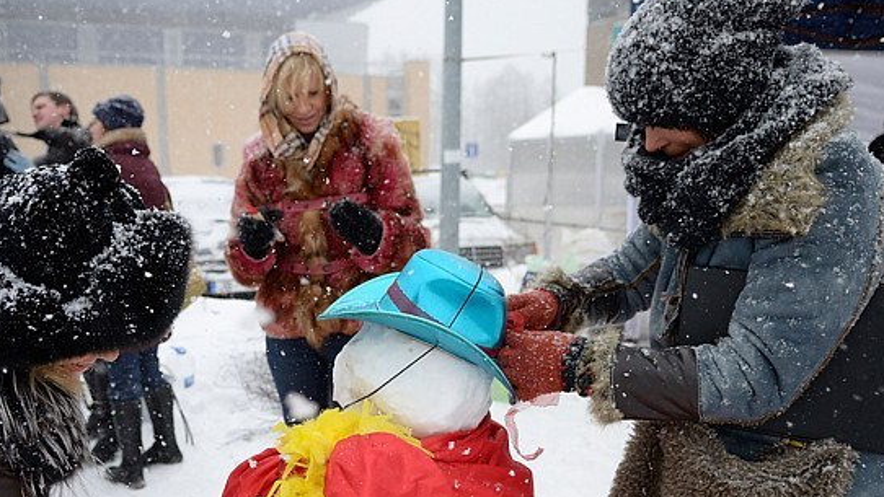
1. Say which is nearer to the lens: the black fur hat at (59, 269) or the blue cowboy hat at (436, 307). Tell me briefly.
Looks like the black fur hat.
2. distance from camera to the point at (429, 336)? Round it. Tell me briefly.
About 1.5 meters from the camera.
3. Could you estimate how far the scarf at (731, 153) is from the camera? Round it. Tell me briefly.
Close to 1.3 meters.
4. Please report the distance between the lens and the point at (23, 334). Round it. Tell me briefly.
Somewhere near 1.2 meters.
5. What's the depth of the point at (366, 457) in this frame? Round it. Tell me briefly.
Approximately 1.4 meters.
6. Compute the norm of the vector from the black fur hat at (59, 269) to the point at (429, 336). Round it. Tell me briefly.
About 0.5 meters, straight-line.
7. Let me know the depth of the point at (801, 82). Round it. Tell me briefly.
1.3 meters, roughly.
